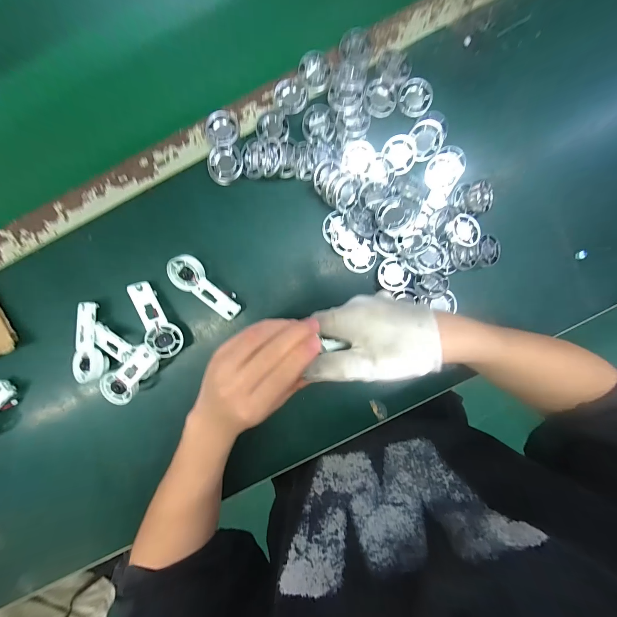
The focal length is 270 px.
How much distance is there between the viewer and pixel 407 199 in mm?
310

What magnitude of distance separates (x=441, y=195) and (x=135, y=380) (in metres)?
0.419

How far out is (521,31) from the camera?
31.9cm

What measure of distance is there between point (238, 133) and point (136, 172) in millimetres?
134

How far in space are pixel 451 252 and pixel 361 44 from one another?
262mm

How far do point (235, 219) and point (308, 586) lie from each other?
39.2 centimetres

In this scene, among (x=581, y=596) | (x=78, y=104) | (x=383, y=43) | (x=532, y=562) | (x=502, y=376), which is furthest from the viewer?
(x=78, y=104)

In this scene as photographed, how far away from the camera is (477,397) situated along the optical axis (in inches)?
26.63

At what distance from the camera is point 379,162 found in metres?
0.314

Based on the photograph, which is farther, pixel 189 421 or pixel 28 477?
pixel 28 477

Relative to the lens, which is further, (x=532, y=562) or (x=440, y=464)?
(x=440, y=464)

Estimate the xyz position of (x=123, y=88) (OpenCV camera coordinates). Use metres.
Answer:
(-0.240, -0.285, 0.354)

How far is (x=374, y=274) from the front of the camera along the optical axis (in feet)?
1.109

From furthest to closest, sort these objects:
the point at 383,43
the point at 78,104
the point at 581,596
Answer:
the point at 78,104 > the point at 383,43 > the point at 581,596

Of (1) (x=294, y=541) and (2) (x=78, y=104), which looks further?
(2) (x=78, y=104)

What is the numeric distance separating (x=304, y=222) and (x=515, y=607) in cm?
38.7

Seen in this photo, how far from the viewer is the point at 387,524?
1.005 feet

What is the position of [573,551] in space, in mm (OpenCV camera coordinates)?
(204, 187, 210)

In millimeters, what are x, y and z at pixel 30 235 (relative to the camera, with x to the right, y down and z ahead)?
(-347, -91, 341)

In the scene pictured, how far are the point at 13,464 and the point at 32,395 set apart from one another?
0.102 m

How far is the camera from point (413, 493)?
337 millimetres

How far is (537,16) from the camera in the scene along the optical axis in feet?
1.037

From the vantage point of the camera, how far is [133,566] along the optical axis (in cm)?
29.4
